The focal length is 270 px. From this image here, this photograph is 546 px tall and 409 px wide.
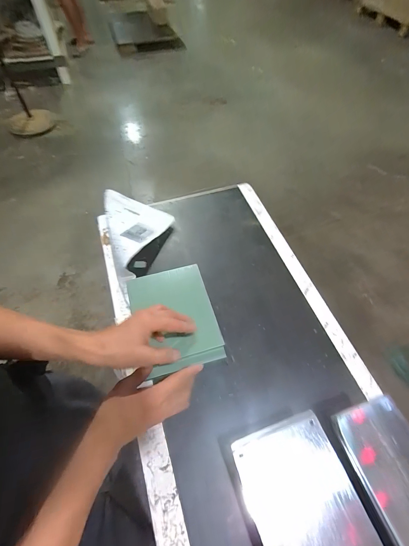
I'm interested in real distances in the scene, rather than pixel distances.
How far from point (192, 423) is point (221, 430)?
0.046 m

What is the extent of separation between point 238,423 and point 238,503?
0.318 feet

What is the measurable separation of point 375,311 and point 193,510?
1.461 meters

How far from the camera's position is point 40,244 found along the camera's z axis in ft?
6.612

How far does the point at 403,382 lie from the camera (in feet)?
4.154

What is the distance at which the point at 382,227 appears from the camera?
73.59 inches

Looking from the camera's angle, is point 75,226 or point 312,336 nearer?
point 312,336

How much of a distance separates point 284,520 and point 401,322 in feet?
4.859

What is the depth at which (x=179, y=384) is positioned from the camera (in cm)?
38.8

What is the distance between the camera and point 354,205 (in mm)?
1925

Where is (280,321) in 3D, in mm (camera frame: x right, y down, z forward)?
(149, 95, 528)

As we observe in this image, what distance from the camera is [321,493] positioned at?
337 millimetres

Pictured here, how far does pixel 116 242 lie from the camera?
0.594m

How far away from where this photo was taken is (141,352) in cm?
36.6

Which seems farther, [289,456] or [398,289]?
[398,289]

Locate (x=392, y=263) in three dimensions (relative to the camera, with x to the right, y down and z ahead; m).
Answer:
(1.187, -0.063, 1.704)

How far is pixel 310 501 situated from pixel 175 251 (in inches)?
18.85

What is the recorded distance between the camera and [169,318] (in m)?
0.411

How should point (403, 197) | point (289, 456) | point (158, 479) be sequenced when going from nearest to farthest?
point (289, 456) → point (158, 479) → point (403, 197)

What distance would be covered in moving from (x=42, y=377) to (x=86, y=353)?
0.367ft

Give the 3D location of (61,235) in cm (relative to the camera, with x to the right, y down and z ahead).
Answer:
(-108.6, -28.4, 204.5)

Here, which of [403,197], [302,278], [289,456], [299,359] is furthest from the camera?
[403,197]

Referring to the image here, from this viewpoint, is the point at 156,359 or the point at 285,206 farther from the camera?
the point at 285,206
